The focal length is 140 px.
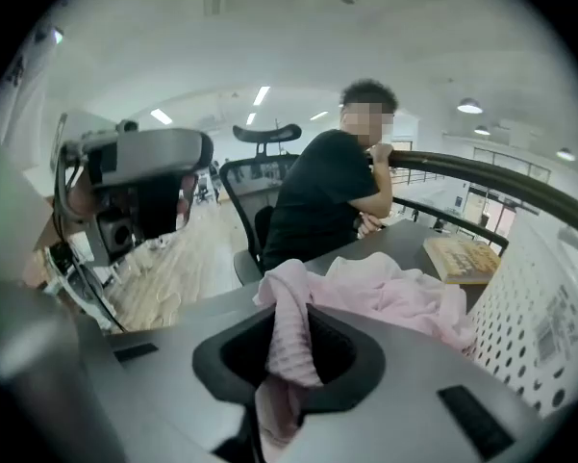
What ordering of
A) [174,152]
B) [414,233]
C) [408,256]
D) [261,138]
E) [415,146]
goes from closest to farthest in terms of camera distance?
[174,152] < [408,256] < [414,233] < [261,138] < [415,146]

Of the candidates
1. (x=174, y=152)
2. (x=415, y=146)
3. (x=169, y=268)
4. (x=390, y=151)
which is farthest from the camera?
(x=415, y=146)

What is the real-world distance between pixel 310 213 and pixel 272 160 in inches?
19.37

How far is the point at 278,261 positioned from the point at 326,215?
0.252 meters

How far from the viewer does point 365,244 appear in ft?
1.301

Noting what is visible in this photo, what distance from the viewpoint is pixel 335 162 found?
1.456ft

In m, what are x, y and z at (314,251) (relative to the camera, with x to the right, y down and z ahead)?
(0.092, 0.074, 0.524)

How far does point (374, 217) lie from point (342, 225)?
0.401 feet

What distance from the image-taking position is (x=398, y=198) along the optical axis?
60.1 centimetres

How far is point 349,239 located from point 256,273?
380mm

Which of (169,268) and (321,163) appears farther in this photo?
(169,268)

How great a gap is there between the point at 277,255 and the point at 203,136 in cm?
50.9

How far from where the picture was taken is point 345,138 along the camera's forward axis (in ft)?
1.417

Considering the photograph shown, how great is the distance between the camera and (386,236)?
1.361 ft

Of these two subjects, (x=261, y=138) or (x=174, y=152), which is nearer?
(x=174, y=152)

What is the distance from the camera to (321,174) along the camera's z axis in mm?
462

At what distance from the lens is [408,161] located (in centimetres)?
47.4

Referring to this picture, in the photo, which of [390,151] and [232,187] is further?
[232,187]

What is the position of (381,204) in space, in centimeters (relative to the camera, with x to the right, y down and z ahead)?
(32.8, -9.8, 45.8)

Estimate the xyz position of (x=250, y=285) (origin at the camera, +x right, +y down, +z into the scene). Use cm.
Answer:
(-9.1, 12.7, 32.5)

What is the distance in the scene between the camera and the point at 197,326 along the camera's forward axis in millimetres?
226

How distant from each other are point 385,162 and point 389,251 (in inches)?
17.08

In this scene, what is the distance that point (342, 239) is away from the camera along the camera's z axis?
1.755 ft
